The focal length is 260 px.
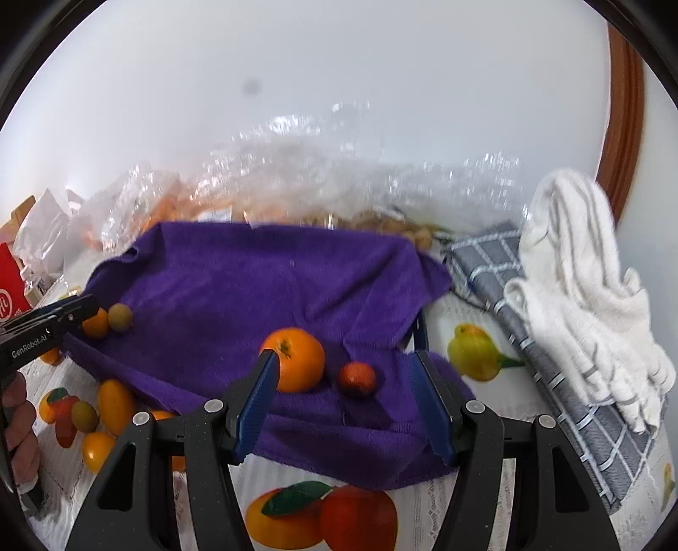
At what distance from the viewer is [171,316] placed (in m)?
0.203

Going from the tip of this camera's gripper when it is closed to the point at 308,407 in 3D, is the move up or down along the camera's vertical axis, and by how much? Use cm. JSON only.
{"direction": "down", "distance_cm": 3.9}

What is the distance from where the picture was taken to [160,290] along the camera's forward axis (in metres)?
0.229

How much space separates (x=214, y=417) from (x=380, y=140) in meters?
0.292

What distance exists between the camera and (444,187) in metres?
0.234

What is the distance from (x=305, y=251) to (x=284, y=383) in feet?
0.516

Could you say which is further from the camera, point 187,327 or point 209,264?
point 209,264

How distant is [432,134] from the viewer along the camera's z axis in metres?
0.298

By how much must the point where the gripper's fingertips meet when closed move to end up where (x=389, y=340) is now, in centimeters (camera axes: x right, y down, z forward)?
(3.1, 0.0, 5.1)

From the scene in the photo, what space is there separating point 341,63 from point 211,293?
0.320 meters

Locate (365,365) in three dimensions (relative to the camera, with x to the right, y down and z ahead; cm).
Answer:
(1.3, 4.8, 15.9)

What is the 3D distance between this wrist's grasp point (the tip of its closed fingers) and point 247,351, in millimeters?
92

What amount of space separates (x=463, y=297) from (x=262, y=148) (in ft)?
1.014

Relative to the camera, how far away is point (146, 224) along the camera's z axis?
0.273 meters

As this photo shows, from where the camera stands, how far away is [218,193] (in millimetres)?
299

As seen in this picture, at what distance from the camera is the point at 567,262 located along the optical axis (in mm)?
169

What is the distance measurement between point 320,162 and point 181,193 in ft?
0.674

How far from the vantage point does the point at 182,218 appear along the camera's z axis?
29.0 centimetres

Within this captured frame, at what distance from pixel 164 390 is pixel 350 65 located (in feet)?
1.264

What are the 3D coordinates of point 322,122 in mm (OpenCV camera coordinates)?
(-25, -191, 257)

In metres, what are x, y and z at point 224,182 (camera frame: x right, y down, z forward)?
(-0.159, -0.141, 0.303)

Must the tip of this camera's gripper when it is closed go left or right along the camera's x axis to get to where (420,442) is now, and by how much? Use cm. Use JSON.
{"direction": "right", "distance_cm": 3.6}

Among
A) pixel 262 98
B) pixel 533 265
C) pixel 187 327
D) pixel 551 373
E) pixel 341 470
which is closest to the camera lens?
pixel 341 470

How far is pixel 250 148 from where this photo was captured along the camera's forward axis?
30.3cm

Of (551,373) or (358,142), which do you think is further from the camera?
(358,142)

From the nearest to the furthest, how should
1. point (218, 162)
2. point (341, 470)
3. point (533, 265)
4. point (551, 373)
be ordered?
1. point (341, 470)
2. point (551, 373)
3. point (533, 265)
4. point (218, 162)

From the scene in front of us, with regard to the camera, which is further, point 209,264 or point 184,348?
point 209,264
